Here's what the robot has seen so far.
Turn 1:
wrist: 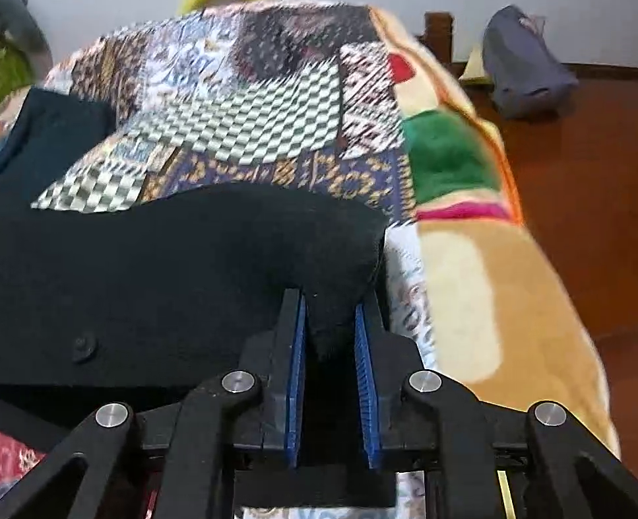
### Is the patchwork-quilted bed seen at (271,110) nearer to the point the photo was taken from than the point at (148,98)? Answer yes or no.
Yes

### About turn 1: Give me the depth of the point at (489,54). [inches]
I'd estimate 52.3in.

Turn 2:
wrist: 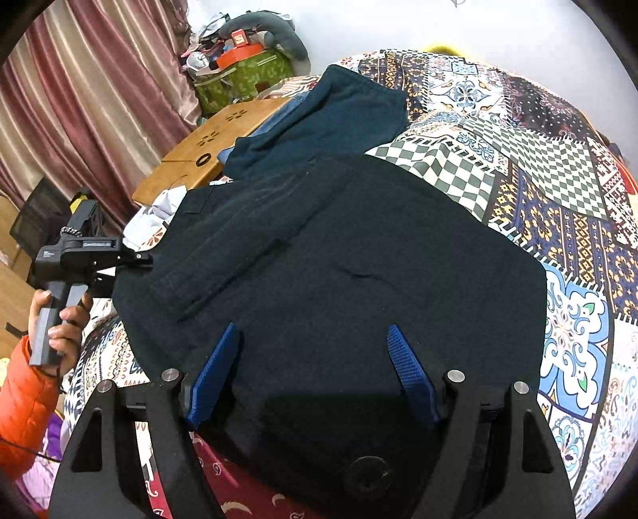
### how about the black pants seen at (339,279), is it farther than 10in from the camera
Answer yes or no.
No

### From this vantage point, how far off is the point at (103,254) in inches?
Its depth is about 7.3in.

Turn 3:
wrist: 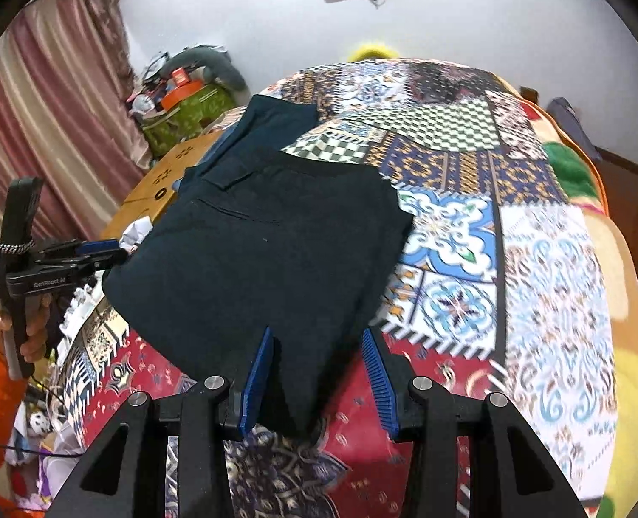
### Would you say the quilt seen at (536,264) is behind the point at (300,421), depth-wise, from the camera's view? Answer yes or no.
Yes

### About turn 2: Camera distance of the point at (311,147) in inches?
Around 13.8in.

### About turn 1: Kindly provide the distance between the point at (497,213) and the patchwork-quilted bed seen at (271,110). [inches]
Roughly 13.7in.

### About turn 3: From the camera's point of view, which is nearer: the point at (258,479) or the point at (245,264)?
The point at (258,479) is nearer.

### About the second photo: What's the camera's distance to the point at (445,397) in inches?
Estimated at 2.5in.

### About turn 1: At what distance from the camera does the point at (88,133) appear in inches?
It's about 21.9in away.

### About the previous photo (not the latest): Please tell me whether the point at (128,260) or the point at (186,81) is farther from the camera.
The point at (186,81), by depth.

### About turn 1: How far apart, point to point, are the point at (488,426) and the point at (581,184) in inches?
Around 51.6in.

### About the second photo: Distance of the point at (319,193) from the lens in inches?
Roughly 7.1in from the viewpoint.

